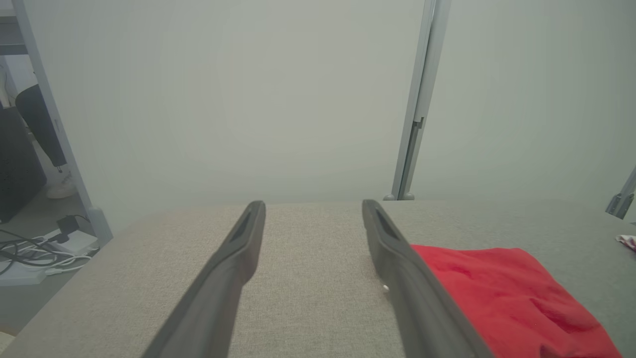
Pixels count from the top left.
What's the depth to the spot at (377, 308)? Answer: about 27.8 cm
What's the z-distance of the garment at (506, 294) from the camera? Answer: about 25.9 cm
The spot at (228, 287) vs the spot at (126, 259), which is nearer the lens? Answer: the spot at (228, 287)
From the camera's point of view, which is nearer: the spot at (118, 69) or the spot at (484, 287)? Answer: the spot at (484, 287)
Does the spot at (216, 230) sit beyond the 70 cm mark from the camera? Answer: no
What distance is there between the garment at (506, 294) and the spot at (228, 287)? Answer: about 31.3 cm
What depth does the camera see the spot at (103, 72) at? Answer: about 58.3 cm
